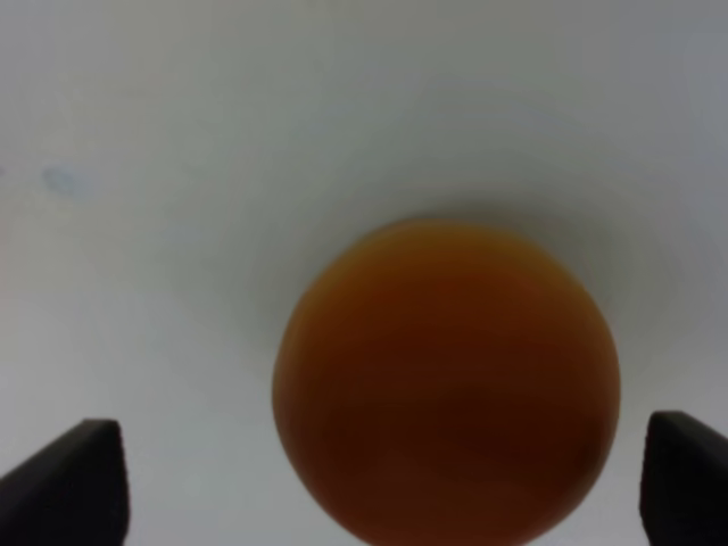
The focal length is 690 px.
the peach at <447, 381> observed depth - 0.14 m
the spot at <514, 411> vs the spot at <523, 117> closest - The spot at <514, 411>
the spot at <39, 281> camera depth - 0.18 m
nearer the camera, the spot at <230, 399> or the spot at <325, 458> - The spot at <325, 458>
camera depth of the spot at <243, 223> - 0.17 m
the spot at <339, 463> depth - 0.14 m
